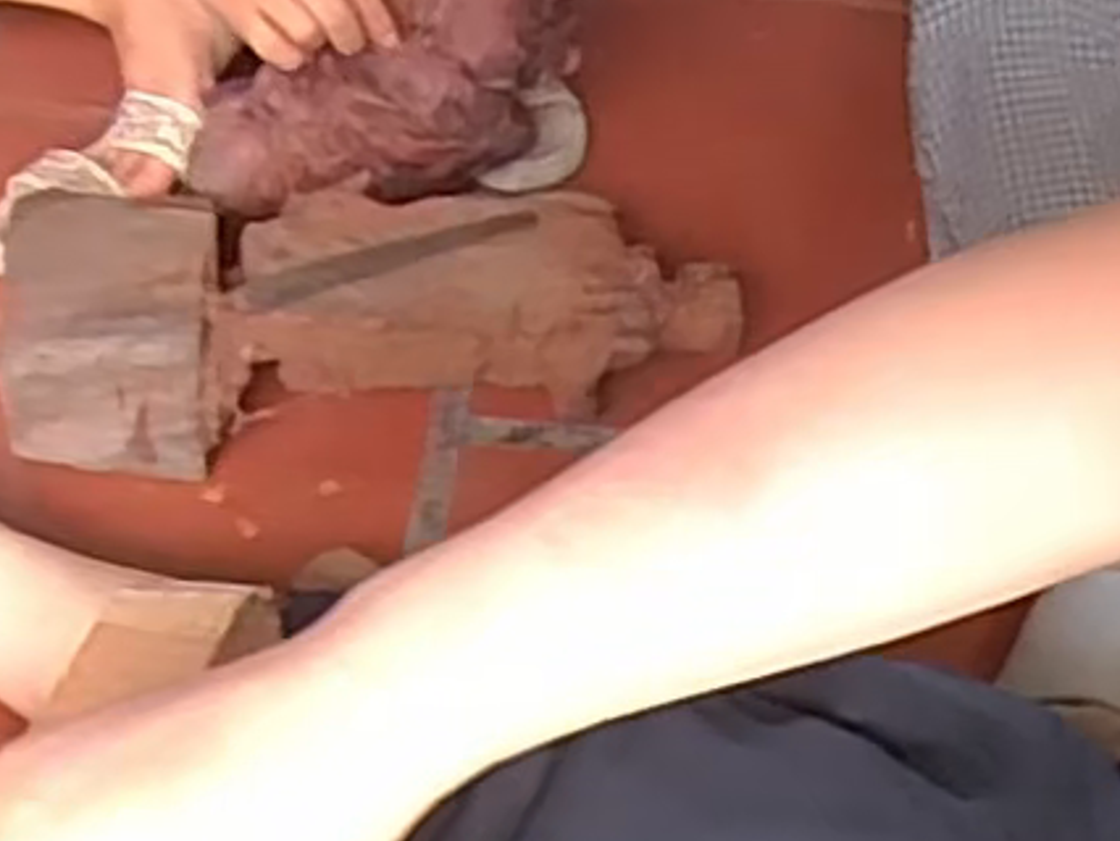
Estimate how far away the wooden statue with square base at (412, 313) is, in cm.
85.9
